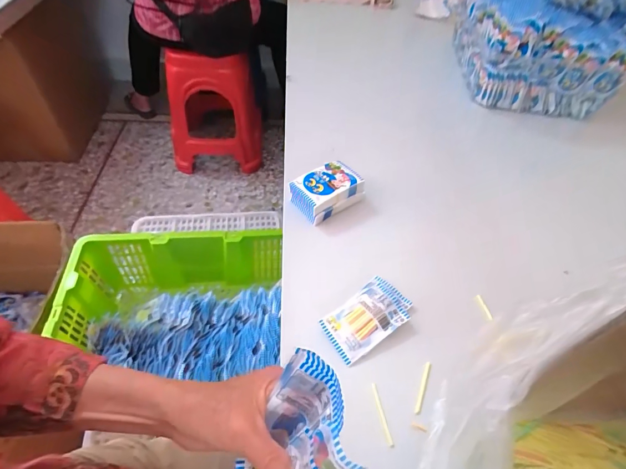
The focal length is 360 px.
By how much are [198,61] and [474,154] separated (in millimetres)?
890

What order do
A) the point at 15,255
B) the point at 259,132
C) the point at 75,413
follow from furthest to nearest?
the point at 259,132 → the point at 15,255 → the point at 75,413

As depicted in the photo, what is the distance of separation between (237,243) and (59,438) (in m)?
0.438

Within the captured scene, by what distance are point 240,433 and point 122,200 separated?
4.517 ft

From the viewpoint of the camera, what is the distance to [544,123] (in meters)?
0.871

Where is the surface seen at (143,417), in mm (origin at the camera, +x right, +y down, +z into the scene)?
(-136, 146, 291)

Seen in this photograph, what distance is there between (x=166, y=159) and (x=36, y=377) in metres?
1.406

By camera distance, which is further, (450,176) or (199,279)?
(450,176)

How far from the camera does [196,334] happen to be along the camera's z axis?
2.392 ft

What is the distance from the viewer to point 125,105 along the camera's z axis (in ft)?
5.554

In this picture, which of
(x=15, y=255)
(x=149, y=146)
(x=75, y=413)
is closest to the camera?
(x=75, y=413)

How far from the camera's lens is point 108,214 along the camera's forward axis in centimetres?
136.7

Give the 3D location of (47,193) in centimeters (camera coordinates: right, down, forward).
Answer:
(-103.8, -16.2, 142.2)

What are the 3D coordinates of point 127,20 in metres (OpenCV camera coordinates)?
(-0.720, -0.830, 1.411)

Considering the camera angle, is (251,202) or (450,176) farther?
(251,202)

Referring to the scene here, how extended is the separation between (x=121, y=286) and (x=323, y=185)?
58.9cm

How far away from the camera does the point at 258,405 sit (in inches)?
10.95

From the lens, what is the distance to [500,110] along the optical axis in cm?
85.8

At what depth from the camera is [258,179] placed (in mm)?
1537

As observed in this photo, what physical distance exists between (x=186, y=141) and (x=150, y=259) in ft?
2.549

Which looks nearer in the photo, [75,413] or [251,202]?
[75,413]

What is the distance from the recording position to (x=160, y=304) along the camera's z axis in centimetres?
77.3

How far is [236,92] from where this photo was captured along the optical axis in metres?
1.256
